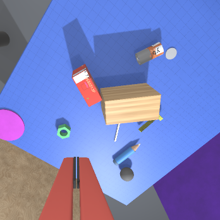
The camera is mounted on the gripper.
<question>camera to the bolt at pixel column 147, row 124 distance pls
I need it in cm.</question>
<answer>46.1</answer>
<question>Please tell me the depth of the coaster at pixel column 6, row 124 as seen from the camera. I need it in cm.</question>
<answer>41.1</answer>
<question>Tell me how far into the scene the hex key at pixel column 117, row 132 sits, measured from the camera. I need it in cm.</question>
<answer>47.2</answer>
<question>What's the range from the camera to the coin at pixel column 171, row 53 (cm)?</question>
<answer>41.5</answer>
<question>Given 20 cm, is the battery at pixel column 149, row 53 nearer the camera than that? Answer yes or no.</question>
<answer>no</answer>
<question>Work out which of the nut at pixel column 64, row 135 and the box at pixel column 86, row 85 is closer to the camera.</question>
<answer>box</answer>
<question>Checking: how far is pixel column 218, row 73 from my camera right now (cm)?</question>
<answer>45.6</answer>
